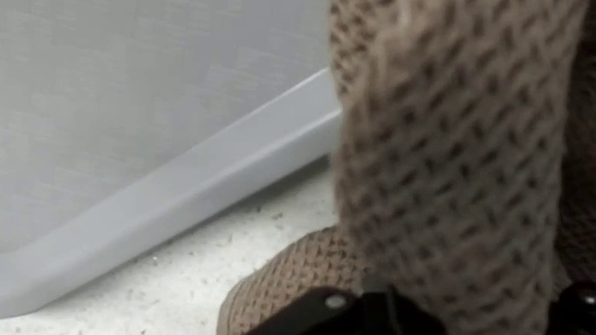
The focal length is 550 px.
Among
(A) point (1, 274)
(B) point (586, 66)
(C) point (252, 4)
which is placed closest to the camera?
(B) point (586, 66)

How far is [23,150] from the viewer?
0.651 feet

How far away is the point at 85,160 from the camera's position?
19.7cm

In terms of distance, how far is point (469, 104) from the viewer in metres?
0.089

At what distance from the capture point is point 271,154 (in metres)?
0.170

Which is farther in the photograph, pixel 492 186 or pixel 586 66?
pixel 586 66

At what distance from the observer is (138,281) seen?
0.710 feet

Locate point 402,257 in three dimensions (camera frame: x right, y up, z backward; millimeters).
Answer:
(20, -17, -103)

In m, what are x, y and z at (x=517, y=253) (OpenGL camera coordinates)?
(0.039, -0.015, -0.095)

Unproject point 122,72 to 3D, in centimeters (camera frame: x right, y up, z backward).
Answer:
(-5.6, 3.0, -18.2)

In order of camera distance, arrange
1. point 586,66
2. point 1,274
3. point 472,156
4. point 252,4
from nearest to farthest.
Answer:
point 472,156, point 586,66, point 252,4, point 1,274

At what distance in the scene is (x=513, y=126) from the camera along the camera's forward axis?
8.9 cm

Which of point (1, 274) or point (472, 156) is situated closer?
point (472, 156)

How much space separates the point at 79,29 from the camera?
17.9cm

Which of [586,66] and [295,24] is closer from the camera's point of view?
[586,66]

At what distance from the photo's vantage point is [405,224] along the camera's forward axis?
10.0cm

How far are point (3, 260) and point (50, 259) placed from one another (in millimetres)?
26

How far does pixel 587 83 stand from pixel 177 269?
152 millimetres

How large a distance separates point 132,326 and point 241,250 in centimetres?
6.2

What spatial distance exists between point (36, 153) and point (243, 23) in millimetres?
89

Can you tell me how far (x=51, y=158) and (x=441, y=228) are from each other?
5.96 inches

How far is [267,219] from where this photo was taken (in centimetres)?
19.7

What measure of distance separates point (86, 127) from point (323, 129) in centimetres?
8.3
